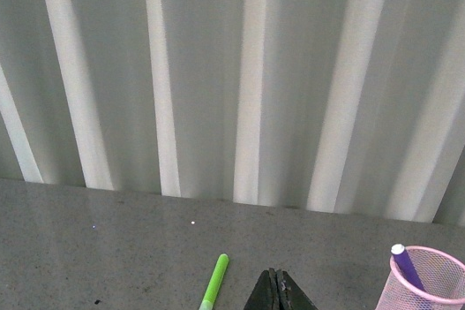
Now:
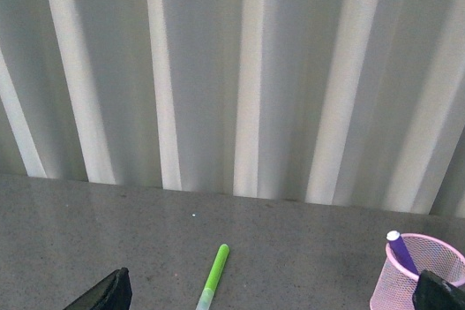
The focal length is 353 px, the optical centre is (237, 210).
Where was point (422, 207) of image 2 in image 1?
[425, 215]
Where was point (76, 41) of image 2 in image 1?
[73, 44]
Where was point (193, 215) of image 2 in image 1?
[192, 222]
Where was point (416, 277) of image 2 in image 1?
[421, 293]
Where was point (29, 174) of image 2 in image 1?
[26, 179]
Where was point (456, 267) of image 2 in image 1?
[463, 282]
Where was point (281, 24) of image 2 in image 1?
[284, 28]
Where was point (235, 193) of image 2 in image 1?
[234, 200]
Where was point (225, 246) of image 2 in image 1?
[224, 256]
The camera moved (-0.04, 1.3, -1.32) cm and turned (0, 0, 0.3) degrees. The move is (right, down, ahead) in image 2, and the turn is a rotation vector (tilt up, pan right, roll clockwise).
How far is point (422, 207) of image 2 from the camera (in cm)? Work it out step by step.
In image 1: (425, 215)
Lens distortion: small
Without the rotation = (425, 215) rotated by (0, 0, -0.3) degrees = (425, 214)
Shift in y = 214 - 207 = 7 px, too small to triangulate
Depth ≈ 68.4 cm
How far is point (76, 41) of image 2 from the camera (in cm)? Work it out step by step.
In image 1: (73, 44)
Lens distortion: small
Without the rotation = (73, 44) rotated by (0, 0, -0.3) degrees = (72, 45)
Shift in x = 72 - 76 = -4 px, too small to triangulate
Depth ≈ 55.3 cm
